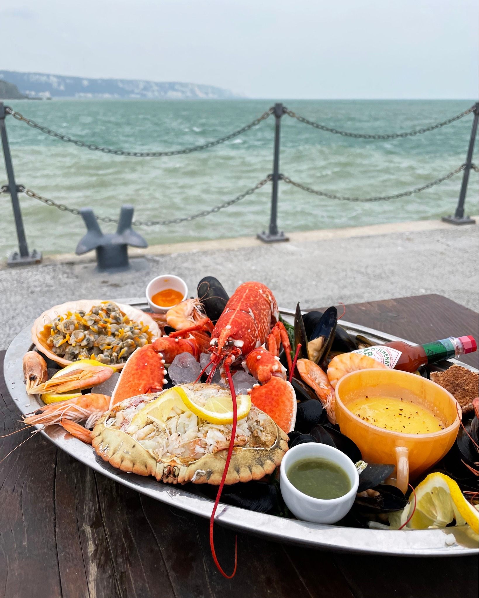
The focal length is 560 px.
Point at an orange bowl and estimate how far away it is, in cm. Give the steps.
Position in the image: (392, 441)
Opposite edges: (338, 382), (446, 452)
Apparent span = sqrt((446 - 338)**2 + (452 - 382)**2) = 129 px
True span ~ 11.5 cm
Depth = focal length * true span / apparent span = 560 * 11.5 / 129 = 49.9 cm
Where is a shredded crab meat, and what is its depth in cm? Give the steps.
Position in the image: (187, 432)
Opposite edges: (105, 423), (262, 436)
Apparent span = sqrt((262 - 105)**2 + (436 - 423)**2) = 158 px
True span ~ 13.4 cm
Depth = focal length * true span / apparent span = 560 * 13.4 / 158 = 47.5 cm
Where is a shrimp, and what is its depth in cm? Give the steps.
Position in the image: (71, 411)
Opposite edges: (23, 420), (109, 403)
Apparent span = sqrt((109 - 23)**2 + (420 - 403)**2) = 88 px
True span ~ 8.2 cm
Depth = focal length * true span / apparent span = 560 * 8.2 / 88 = 52.2 cm
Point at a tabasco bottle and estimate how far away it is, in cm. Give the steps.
Position in the image: (418, 351)
Opposite edges: (352, 351), (476, 347)
Apparent span = sqrt((476 - 352)**2 + (351 - 347)**2) = 124 px
True span ~ 14.2 cm
Depth = focal length * true span / apparent span = 560 * 14.2 / 124 = 64.1 cm
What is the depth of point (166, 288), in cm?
84.2
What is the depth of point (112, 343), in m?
0.665
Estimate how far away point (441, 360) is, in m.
0.648
